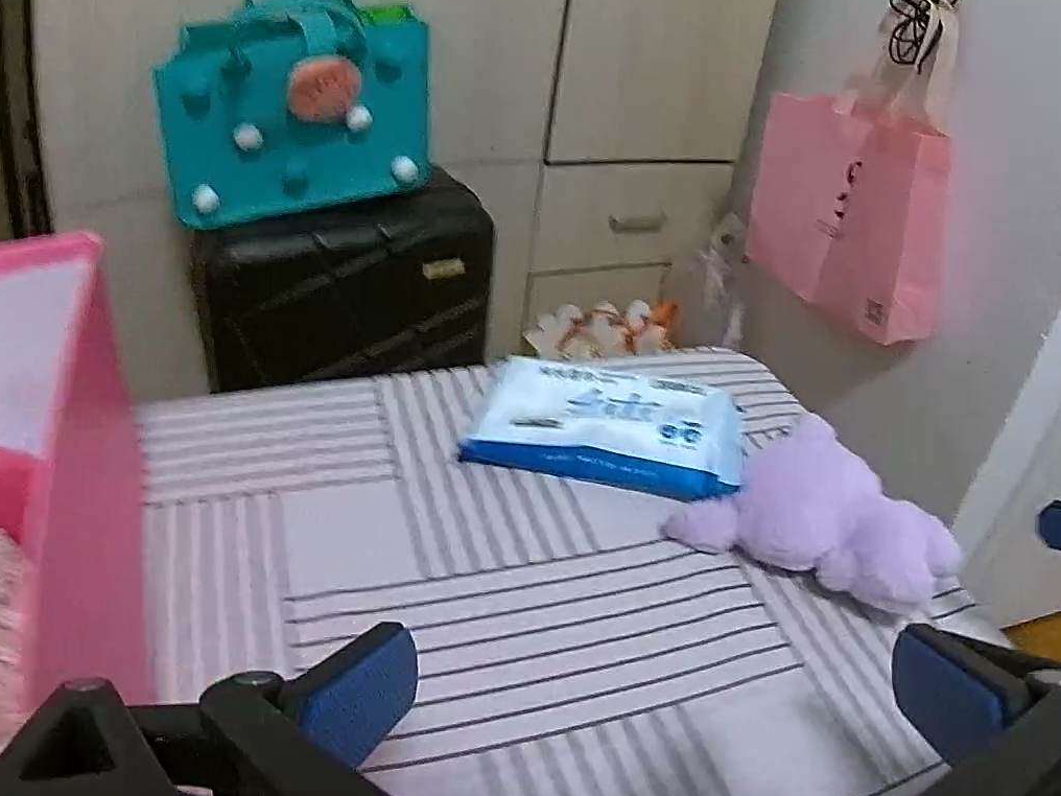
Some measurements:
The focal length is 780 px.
Measure longest side of the wipes pack. [millimetres] Roughly is fine. Say it as you would aloud. -> one hundred eighteen millimetres
How far apart, point to point, are the pink bag @ 852,169 and the wipes pack @ 655,434? [millimetres] Roughly is fine. Say it as you would aloud. -> seven hundred seventeen millimetres
Depth of the pink bag from the viewer? [millimetres] Roughly is fine. Say it as you would aloud. -> nine hundred fifteen millimetres
Of the pink box and the wipes pack, which lies nearer to the camera? -> the pink box
